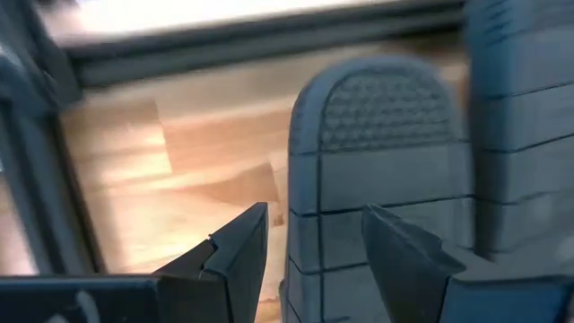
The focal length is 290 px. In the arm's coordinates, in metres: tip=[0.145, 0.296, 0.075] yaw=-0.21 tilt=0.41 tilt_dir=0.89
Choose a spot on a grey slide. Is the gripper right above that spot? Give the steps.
Grey slide: pixel (379, 151)
Where the gripper would land: (313, 213)
Gap right in the image ≈ 0.028 m
Gap up in the image ≈ 0.024 m
Image right, in the arm's axes = (cos(yaw), sin(yaw)) = (cos(-0.21), sin(-0.21)) = (0.978, -0.208)
Image up, in the arm's axes = (-sin(yaw), cos(yaw)) = (0.208, 0.978)
Move = gap right · image right + gap up · image up = 0.028 · (0.978, -0.208) + 0.024 · (0.208, 0.978) = (0.032, 0.018) m
Goal = tip + move = (0.145, 0.296) + (0.032, 0.018) = (0.177, 0.314) m
Length of the move = √(0.032² + 0.018²) = 0.037 m
Lined up (within 0.02 m)? 0.037 ≥ 0.02, so no
